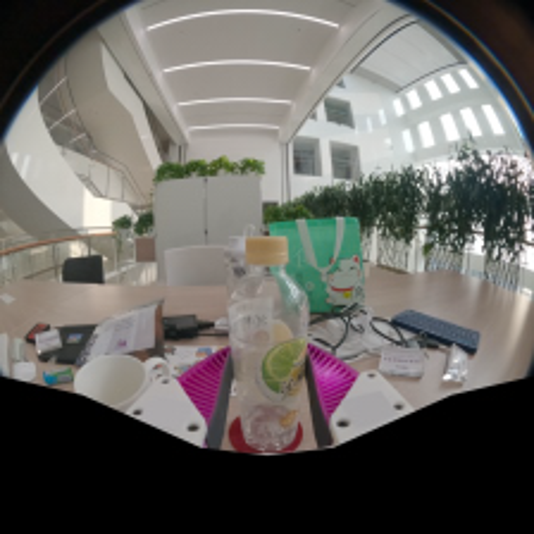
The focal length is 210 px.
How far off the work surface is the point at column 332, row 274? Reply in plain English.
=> Its height is 10.4cm.
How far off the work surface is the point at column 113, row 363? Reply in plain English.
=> It's 9.0cm up.
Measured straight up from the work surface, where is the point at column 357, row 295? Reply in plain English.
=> Its height is 4.7cm.
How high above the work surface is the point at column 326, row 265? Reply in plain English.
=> Its height is 12.6cm.
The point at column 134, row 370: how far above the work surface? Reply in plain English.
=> Its height is 9.0cm.
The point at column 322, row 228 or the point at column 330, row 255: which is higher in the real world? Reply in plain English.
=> It's the point at column 322, row 228.
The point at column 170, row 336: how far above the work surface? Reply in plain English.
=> It's 0.0cm up.
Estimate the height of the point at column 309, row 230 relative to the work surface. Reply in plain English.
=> Its height is 21.6cm.
